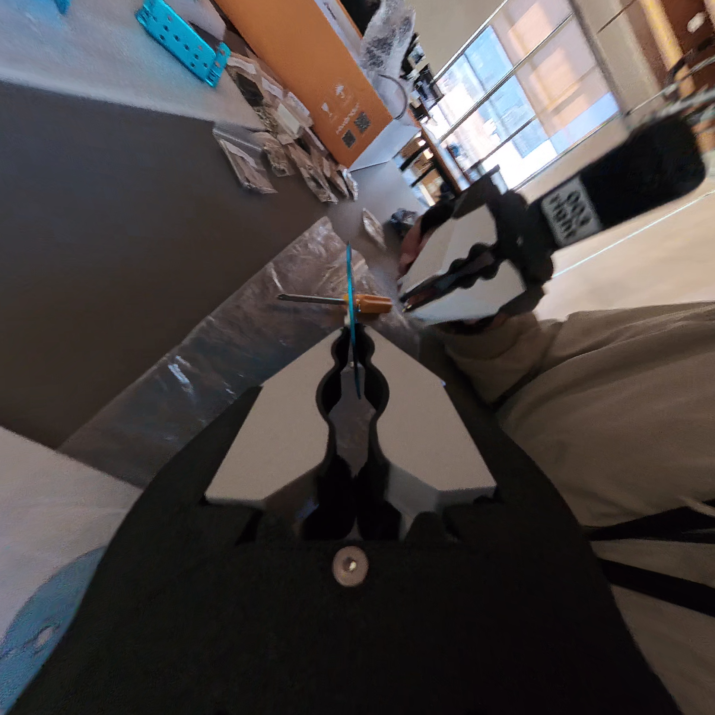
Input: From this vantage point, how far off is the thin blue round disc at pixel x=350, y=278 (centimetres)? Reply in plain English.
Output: Roughly 13.7 cm.
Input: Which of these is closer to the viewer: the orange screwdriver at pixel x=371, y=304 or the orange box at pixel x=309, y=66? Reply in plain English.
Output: The orange screwdriver is closer to the camera.
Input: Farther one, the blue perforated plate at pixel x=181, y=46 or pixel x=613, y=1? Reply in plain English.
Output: Farther: pixel x=613, y=1
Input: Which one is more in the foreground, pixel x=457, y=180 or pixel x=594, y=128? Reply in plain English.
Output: Pixel x=457, y=180, I think.
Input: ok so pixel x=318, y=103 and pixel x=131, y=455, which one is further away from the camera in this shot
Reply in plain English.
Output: Pixel x=318, y=103, I'd say.
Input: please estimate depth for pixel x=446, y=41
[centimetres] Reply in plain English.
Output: I'd estimate 475.5 cm.
